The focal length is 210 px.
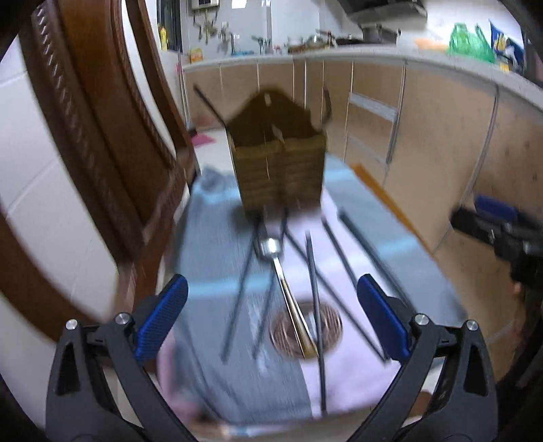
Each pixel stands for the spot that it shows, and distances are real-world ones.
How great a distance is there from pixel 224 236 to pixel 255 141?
0.520 feet

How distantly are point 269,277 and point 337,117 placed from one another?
1.203 metres

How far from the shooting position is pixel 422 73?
439 millimetres

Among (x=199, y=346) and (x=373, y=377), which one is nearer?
(x=373, y=377)

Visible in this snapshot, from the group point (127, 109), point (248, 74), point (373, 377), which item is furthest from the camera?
point (248, 74)

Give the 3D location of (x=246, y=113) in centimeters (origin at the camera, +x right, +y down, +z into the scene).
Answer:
(-3.8, -15.4, 28.9)

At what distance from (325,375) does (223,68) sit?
2290 millimetres

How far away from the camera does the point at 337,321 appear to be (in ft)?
0.676

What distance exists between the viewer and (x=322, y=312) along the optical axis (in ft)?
0.715

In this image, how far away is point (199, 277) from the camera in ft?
0.878

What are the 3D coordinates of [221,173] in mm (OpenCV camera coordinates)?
(-120, -99, 481)

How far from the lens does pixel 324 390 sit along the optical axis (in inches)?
5.85

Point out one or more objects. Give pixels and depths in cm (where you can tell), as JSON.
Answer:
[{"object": "gold-handled spoon", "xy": [271, 247], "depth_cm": 29.7}, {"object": "black chopstick", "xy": [207, 104]}, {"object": "brown wooden utensil holder", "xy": [278, 163], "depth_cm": 29.3}]

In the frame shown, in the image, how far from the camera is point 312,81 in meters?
1.420

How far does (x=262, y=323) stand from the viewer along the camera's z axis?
218mm

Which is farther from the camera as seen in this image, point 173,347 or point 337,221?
point 337,221

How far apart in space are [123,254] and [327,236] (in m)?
0.271

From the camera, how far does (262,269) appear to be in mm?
277
